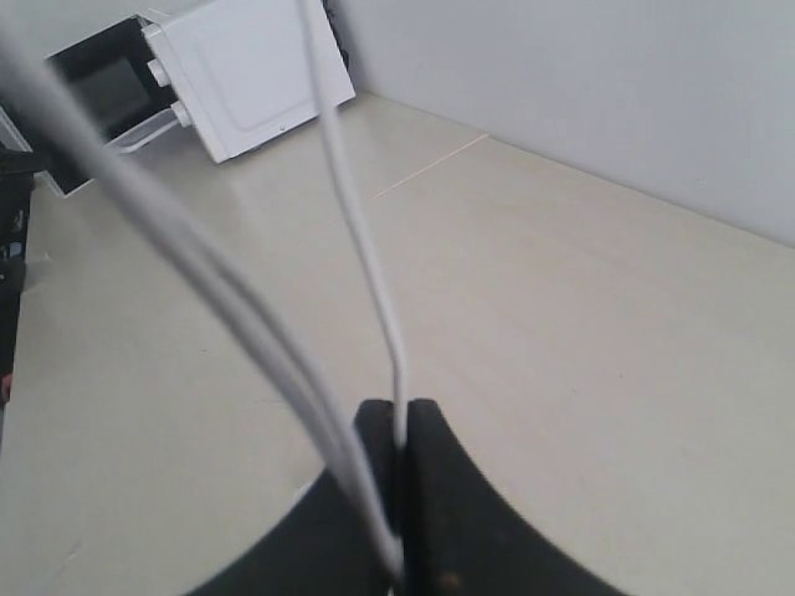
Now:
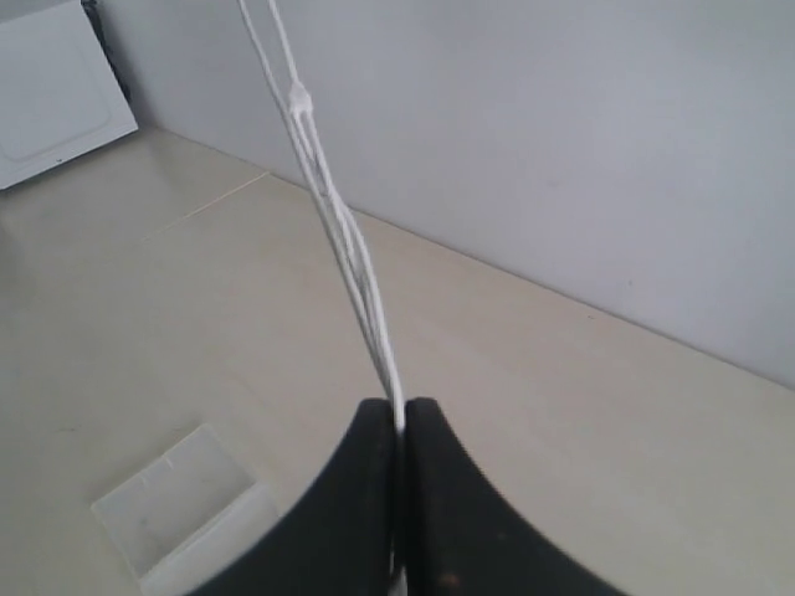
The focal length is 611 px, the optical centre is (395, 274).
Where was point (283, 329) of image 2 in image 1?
[504, 312]
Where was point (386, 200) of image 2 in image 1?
[635, 161]
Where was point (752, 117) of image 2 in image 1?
out of view
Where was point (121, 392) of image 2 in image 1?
[328, 367]
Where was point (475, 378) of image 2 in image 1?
[775, 400]
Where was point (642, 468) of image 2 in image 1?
out of view
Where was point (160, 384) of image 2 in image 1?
[368, 362]
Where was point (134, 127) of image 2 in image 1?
[352, 94]
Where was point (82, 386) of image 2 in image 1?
[292, 356]
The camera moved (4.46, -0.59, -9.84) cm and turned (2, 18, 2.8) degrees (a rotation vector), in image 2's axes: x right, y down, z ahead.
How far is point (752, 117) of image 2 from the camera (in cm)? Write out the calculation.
Same point in image 1: out of view, so can't triangulate
Estimated depth ≈ 42.0 cm
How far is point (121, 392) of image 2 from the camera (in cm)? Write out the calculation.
Same point in image 1: (328, 367)
Lens distortion: small
With the camera's turn undone = (328, 367) rotated by (-2, -18, -2.8) degrees = (124, 407)
Shift in y = 407 - 392 = 15 px
Pixels from centre = 407 - 274 = 133 px
Depth = (focal length * move down - pixels from centre * move ahead) / shift = (611 * (-0.59) - 133 * (-9.84)) / 15 = (-360.49 - (-1308.72)) / 15 = 948.23 / 15 = 63.2 cm
